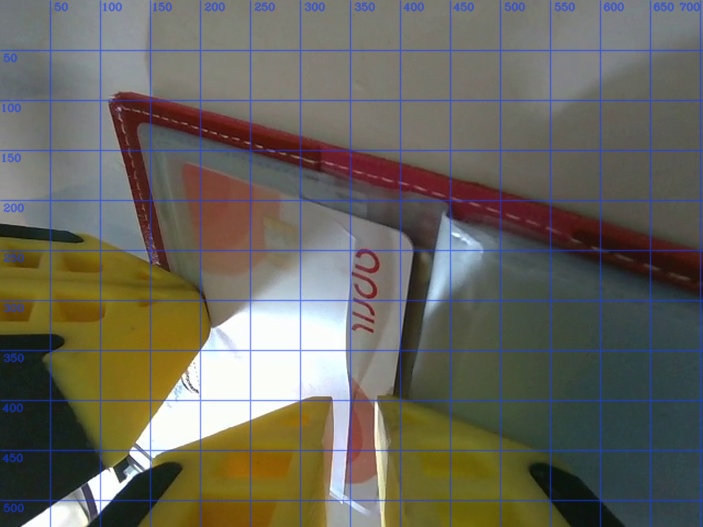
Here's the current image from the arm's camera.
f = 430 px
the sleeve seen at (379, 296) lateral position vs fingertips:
Right 0.4 centimeters.
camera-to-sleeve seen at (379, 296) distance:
7.9 centimeters.
